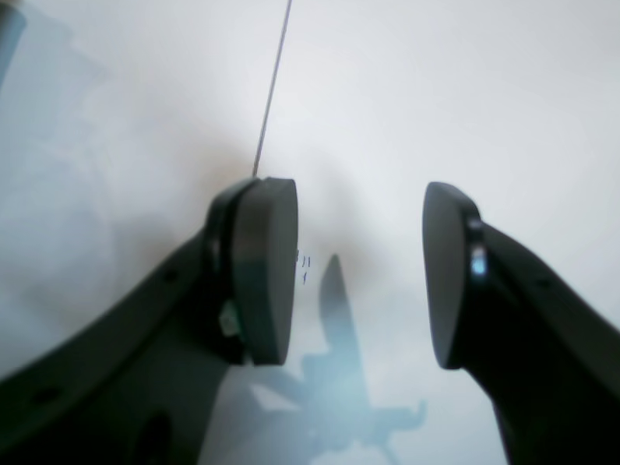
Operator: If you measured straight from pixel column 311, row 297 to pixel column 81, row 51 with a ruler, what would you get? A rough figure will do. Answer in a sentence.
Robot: The distance of pixel column 311, row 297 from pixel column 81, row 51 is about 6 inches.
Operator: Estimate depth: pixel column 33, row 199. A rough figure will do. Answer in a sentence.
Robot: The depth at pixel column 33, row 199 is 8 inches.
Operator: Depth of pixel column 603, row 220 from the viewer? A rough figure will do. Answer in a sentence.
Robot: From the lens, pixel column 603, row 220 is about 10 inches away.
